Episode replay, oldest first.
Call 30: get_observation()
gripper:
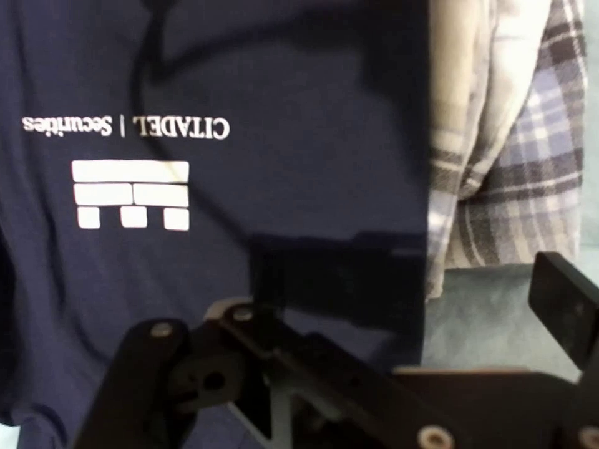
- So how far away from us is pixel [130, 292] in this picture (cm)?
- 19.2 centimetres
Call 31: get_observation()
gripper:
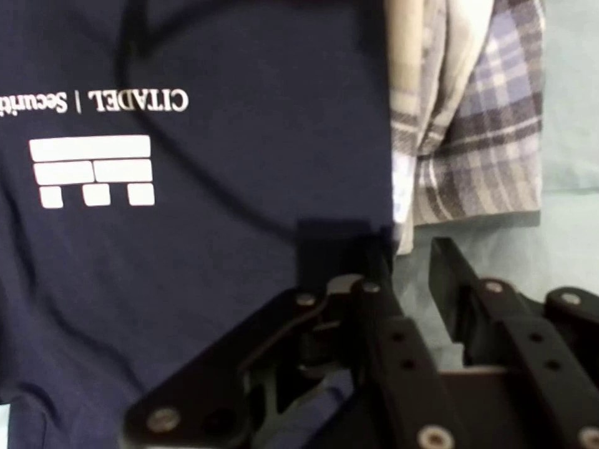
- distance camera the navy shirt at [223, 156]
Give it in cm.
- 17.1 centimetres
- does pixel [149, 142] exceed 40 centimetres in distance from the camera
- no
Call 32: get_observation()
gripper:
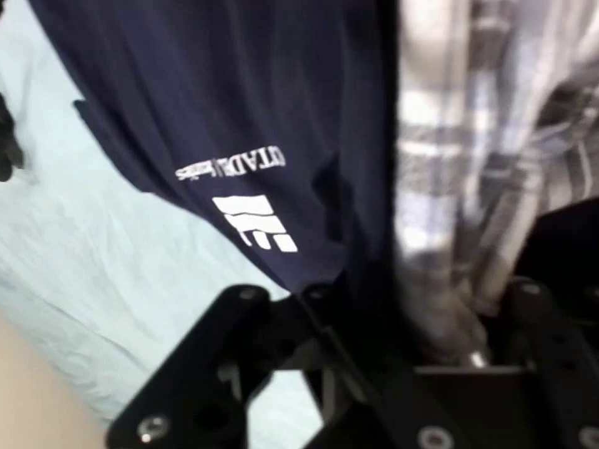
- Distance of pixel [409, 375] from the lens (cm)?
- 8.6 centimetres
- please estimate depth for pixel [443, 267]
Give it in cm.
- 10.3 centimetres
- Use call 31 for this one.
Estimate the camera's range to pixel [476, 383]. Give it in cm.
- 9.2 centimetres
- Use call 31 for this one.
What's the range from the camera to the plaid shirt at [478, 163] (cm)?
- 17.4 centimetres
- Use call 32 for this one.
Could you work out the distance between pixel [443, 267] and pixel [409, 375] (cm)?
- 2.8 centimetres
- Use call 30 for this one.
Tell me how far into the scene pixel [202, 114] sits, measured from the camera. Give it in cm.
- 17.5 centimetres
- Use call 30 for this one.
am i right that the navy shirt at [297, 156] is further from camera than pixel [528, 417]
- yes
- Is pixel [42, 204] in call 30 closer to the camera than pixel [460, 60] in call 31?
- no
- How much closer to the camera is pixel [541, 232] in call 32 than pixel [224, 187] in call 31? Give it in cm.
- 4.6 centimetres
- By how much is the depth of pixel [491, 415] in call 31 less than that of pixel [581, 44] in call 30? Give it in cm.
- 7.9 centimetres
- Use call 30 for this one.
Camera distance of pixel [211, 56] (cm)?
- 17.2 centimetres
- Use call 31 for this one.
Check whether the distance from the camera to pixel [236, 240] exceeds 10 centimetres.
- yes
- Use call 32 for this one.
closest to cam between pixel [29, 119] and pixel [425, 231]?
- pixel [425, 231]
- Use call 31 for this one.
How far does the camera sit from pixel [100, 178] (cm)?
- 18.4 centimetres
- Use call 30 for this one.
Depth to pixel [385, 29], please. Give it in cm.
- 15.4 centimetres
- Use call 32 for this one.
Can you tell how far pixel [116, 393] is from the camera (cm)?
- 112.0 centimetres
